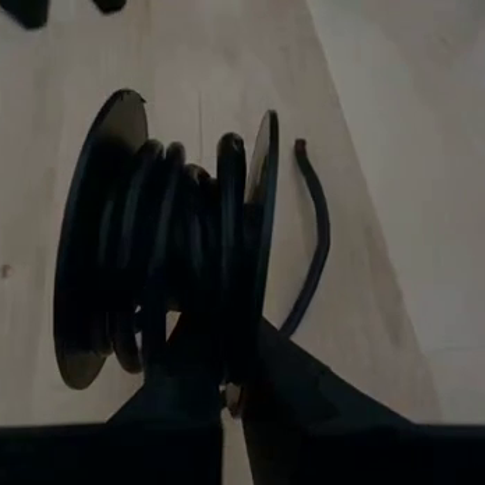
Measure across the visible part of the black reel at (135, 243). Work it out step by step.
Actual span ≈ 3.9 cm
Endpoints: (61, 234), (267, 259)
Apparent span = √((267 − 61)² + (259 − 234)²) = 208 px
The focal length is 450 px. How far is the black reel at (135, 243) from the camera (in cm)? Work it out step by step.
Distance = focal length × actual span ÷ apparent span = 450 × 3.9 ÷ 208 = 8.4 cm
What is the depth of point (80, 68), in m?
0.228
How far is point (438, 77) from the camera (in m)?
0.214
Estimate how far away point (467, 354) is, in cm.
14.8
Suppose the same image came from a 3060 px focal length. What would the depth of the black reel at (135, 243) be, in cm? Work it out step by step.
Distance = focal length × actual span ÷ apparent span = 3060 × 3.9 ÷ 208 = 57.4 cm
